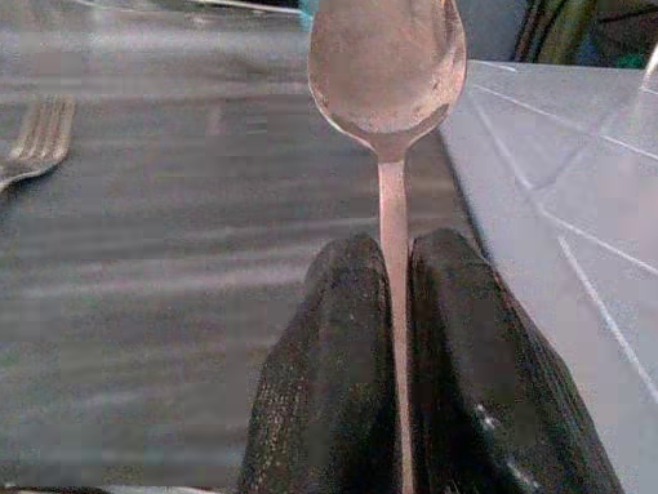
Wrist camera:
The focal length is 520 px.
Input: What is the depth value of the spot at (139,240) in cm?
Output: 21.4
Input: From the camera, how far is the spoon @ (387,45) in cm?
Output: 12.5
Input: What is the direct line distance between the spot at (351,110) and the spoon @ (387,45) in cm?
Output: 1.8
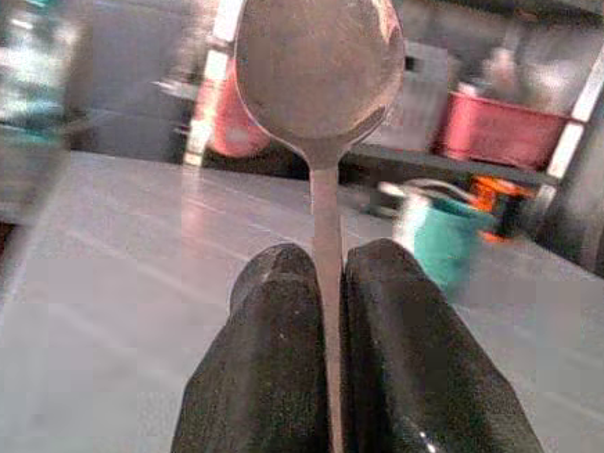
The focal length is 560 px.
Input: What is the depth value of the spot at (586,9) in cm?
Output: 110.0
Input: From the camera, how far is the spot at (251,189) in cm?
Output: 88.1
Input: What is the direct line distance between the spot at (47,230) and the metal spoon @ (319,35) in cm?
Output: 48.8
